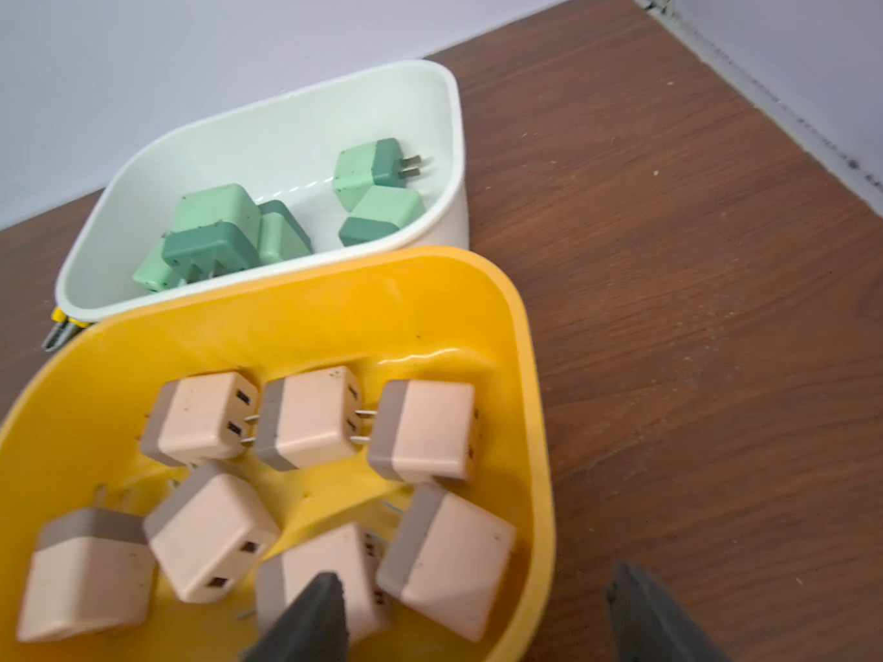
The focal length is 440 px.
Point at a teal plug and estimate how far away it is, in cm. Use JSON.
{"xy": [373, 164], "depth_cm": 30.9}
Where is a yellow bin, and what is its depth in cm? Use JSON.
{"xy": [416, 312], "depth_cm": 22.0}
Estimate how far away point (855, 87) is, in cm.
25.9
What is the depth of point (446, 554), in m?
0.170
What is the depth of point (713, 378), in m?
0.214
